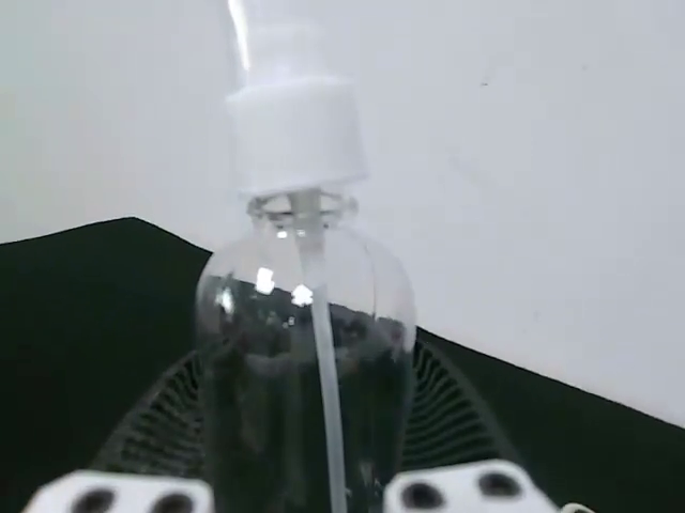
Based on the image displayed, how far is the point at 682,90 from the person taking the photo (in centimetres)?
22.9

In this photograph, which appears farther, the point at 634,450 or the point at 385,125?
the point at 385,125

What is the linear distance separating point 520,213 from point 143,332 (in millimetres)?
223

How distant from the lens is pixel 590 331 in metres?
0.27

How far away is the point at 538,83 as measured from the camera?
0.26m

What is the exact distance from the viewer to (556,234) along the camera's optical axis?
27.3 centimetres

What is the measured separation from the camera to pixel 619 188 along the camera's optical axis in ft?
0.83

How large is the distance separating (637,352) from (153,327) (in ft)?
0.86

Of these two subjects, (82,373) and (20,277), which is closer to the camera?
(82,373)

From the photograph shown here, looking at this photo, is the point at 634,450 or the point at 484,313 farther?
the point at 484,313

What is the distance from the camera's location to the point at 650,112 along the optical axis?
0.24m

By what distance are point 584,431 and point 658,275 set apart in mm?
89

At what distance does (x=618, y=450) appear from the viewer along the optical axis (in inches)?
8.56

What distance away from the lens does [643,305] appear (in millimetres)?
255

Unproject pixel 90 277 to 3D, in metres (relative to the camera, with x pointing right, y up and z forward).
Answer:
(-0.161, -0.017, 0.321)

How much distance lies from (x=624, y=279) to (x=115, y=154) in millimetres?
418

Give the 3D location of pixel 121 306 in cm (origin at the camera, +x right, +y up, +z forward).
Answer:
(-12.9, -3.3, 29.3)
